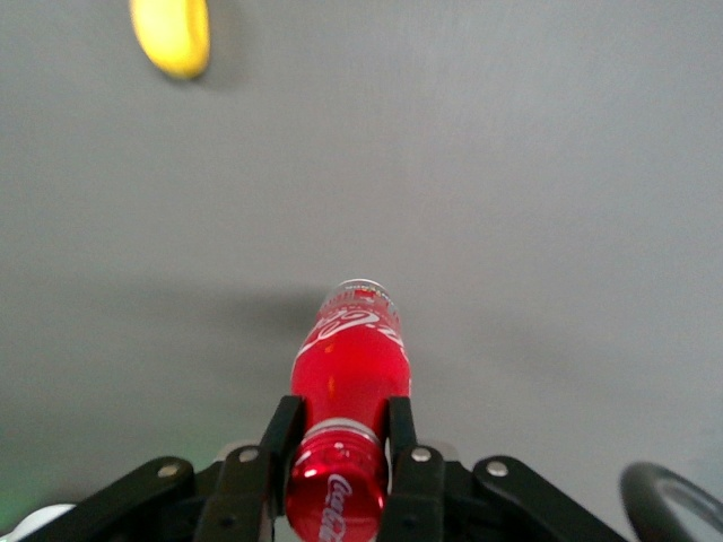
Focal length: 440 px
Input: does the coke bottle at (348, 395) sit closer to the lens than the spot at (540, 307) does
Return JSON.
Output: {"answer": true}
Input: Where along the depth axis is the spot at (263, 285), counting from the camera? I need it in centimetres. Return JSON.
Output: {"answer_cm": 43}
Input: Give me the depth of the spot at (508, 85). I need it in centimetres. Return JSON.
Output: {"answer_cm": 38}
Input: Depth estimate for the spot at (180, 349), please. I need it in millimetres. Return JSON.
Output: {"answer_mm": 444}
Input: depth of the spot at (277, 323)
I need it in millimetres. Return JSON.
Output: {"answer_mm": 438}
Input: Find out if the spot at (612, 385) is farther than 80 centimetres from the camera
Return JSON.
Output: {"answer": false}
